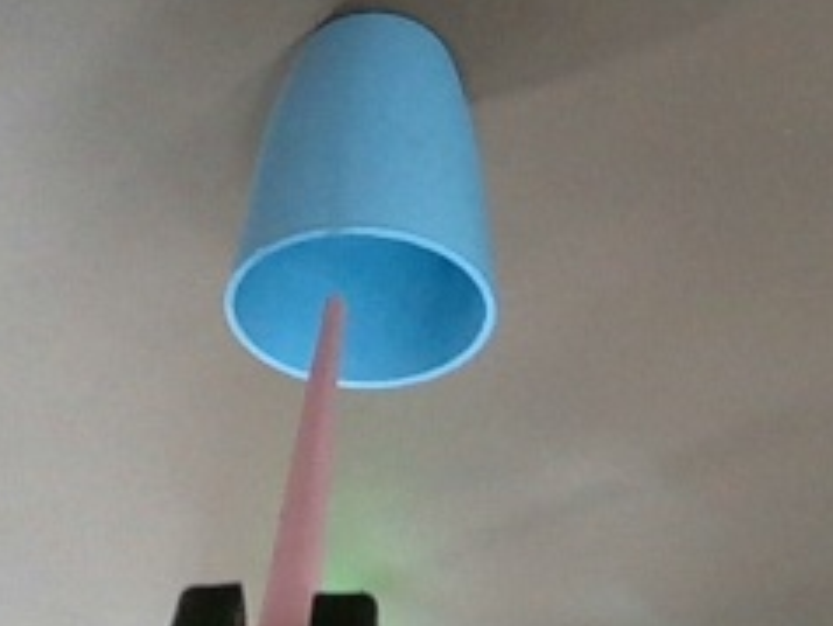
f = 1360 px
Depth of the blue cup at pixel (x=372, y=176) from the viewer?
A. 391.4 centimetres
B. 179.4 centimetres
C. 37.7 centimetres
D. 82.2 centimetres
C
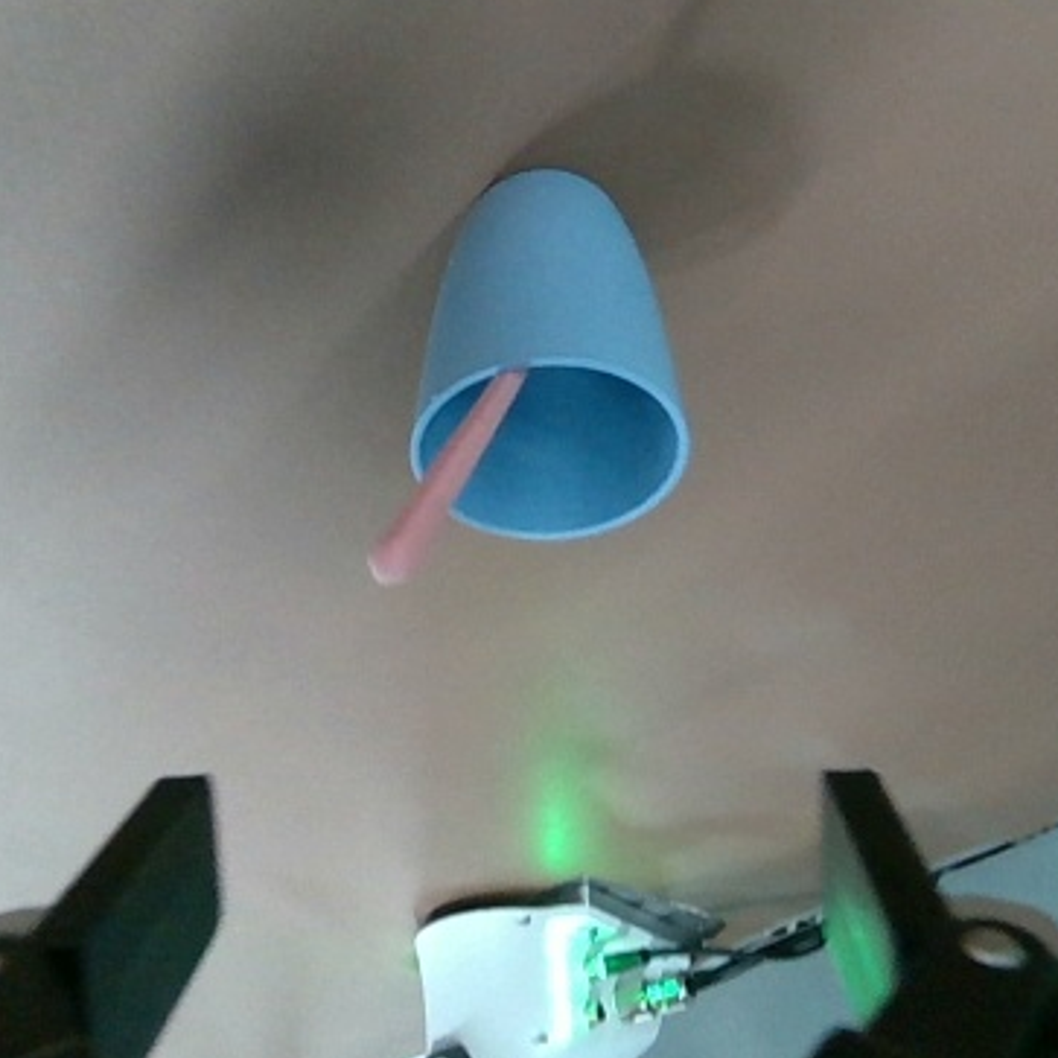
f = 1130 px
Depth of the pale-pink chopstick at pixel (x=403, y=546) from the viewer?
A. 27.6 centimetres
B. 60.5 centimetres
A
